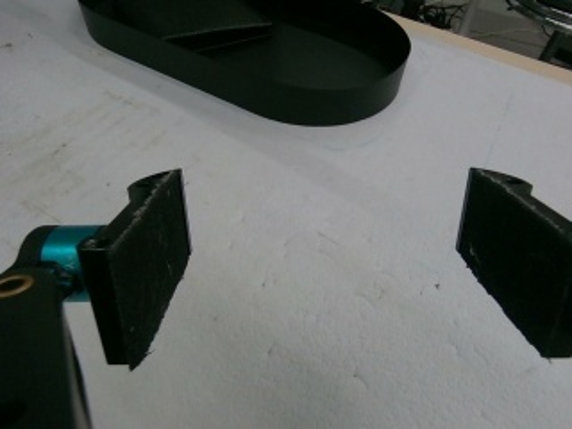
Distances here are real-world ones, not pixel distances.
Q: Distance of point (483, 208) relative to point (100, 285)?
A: 9 cm
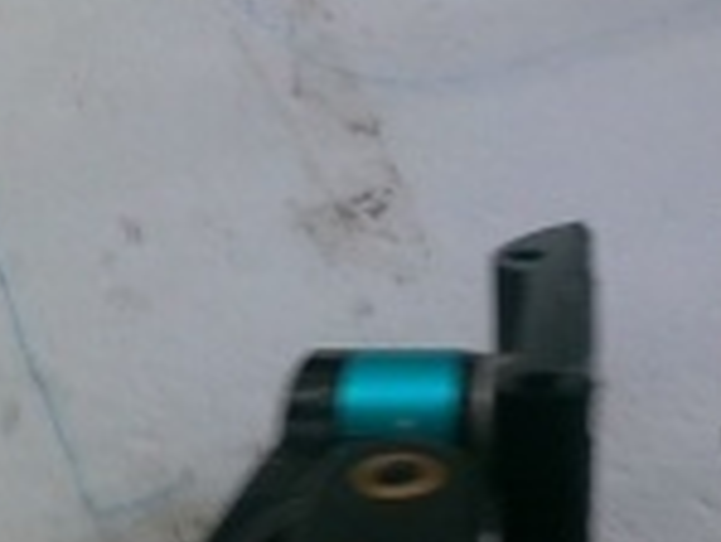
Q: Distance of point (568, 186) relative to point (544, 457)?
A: 10 cm
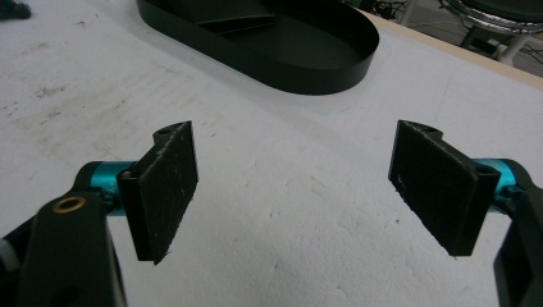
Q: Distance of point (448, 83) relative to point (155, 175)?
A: 34 cm
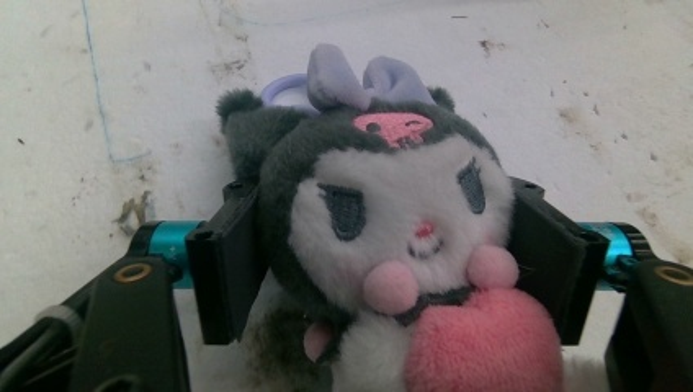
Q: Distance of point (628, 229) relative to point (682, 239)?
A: 8 cm
